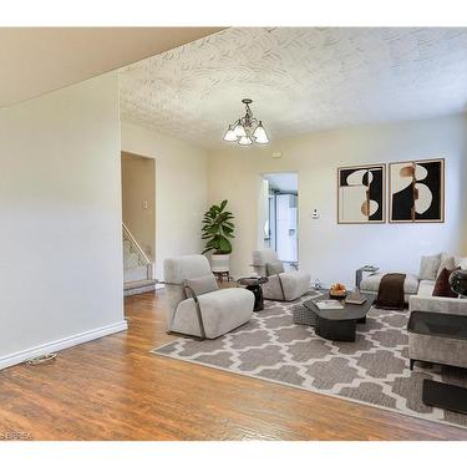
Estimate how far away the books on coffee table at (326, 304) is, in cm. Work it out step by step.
Edge pixels: (314, 304), (342, 304)
Real size: about 31.4 cm
Apparent size = 342 - 314 = 28 px
Focal length: about 310 px
Distance = focal length * real size / apparent size = 310 * 31.4 / 28 = 347.6 cm
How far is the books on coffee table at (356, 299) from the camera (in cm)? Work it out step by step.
Edge pixels: (345, 298), (365, 299)
Real size: about 24.3 cm
Apparent size = sqrt((365 - 345)^2 + (299 - 298)^2) = 20 px
Distance = focal length * real size / apparent size = 310 * 24.3 / 20 = 376.6 cm
